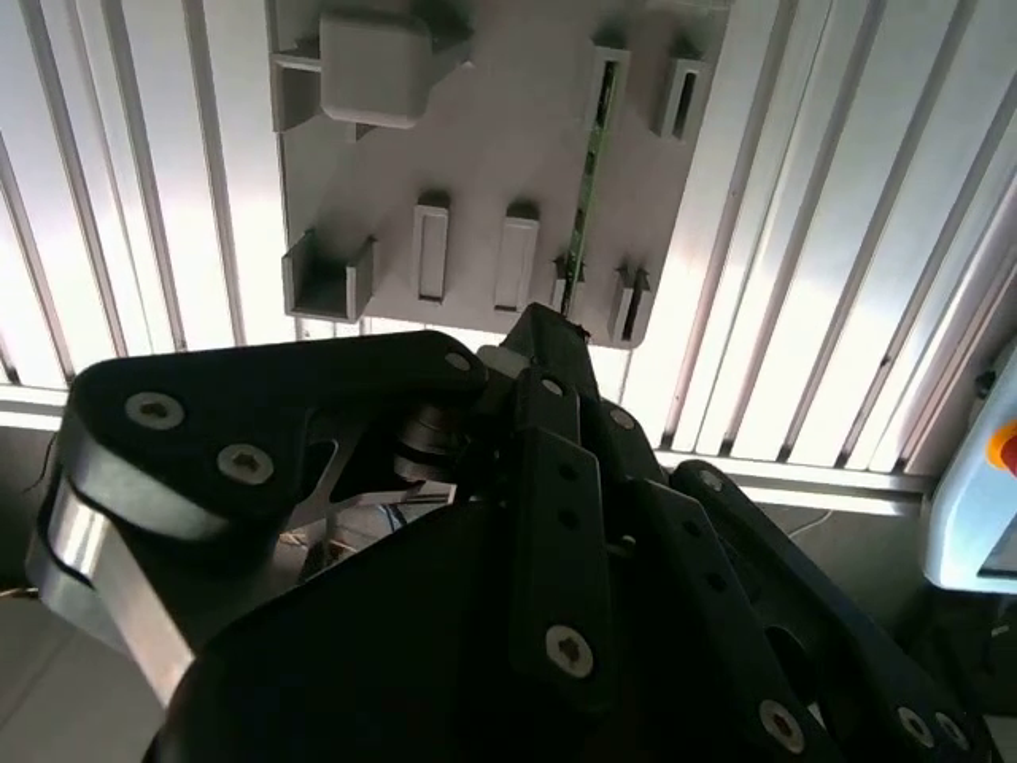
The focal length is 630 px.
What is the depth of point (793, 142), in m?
0.316
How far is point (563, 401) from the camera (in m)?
0.123
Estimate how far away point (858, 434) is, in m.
0.416
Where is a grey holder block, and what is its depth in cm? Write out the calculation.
Position in the image: (323, 286)
Edge pixels: (284, 271), (372, 282)
Size in pixels = sqrt((372 - 284)**2 + (282 - 271)**2) = 89 px
True size ~ 4.6 cm
Depth = focal length * true size / size in pixels = 630 * 4.6 / 89 = 32.6 cm
